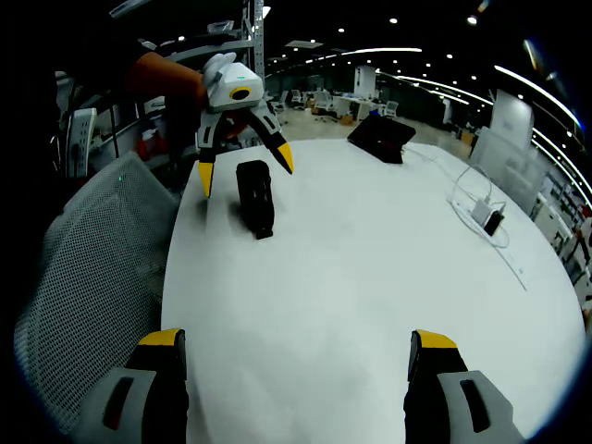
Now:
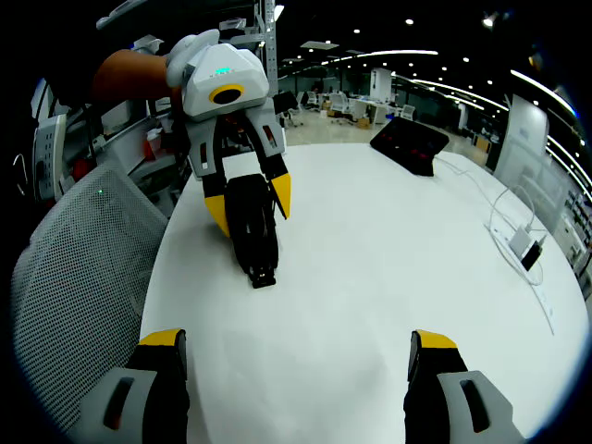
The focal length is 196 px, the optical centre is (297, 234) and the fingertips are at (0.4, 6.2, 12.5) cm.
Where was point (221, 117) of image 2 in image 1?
[225, 113]
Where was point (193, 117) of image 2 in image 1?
[215, 108]
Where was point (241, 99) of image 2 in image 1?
[248, 98]
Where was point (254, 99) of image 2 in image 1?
[256, 100]
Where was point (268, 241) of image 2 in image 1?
[268, 207]
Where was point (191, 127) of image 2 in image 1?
[205, 116]
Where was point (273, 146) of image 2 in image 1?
[273, 128]
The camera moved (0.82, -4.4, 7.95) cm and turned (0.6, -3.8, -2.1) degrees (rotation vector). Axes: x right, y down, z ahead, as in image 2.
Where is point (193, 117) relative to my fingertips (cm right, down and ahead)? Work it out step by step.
Match in image 1: (215, 108)
Lens distortion: too large to triangulate
Depth: about 14.1 cm
Right of the camera: about -9.7 cm
Down from the camera: about -10.9 cm
Offset = (right, down, depth) - fingertips = (-9.7, -10.9, 14.1) - (0.4, 6.2, 12.5) = (-10.1, -17.1, 1.6) cm
Between the fingers? no
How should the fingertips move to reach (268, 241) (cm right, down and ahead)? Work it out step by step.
Match in image 1: (268, 207)
Lens distortion: small
Without the rotation = (268, 207) rotated by (-0.6, 3.8, 2.1) degrees = (282, 208)
Disparity in y = 208 - 241 = -33 px
Pixels from centre = 208 - 234 = -26 px
Depth = (focal length * move down - pixels from centre * move ahead) / disparity = (196 * (-4.4) - (-26) * 7.95) / (-33) = (-862.4 - (-206.7)) / (-33) = -655.7 / (-33) = 19.9 cm
Right of the camera = (x - centre x) * depth / focal length = (268 - 297) * 19.9 / 196 = -2.9 cm
Down from the camera = (y - centre y) * depth / focal length = (241 - 234) * 19.9 / 196 = 0.7 cm
Offset = (right, down, depth) - fingertips = (-2.9, 0.7, 19.9) - (0.4, 6.2, 12.5) = (-3.3, -5.5, 7.4) cm
Between the fingers? no
